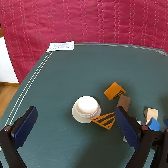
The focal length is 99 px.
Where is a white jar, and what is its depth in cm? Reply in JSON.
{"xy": [86, 111], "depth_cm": 19.5}
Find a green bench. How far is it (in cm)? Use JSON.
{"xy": [59, 78], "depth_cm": 31.9}
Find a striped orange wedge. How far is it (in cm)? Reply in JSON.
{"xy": [104, 121], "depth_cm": 16.5}
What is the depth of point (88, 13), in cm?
48.0
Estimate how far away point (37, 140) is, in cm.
16.4
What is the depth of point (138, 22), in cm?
46.0
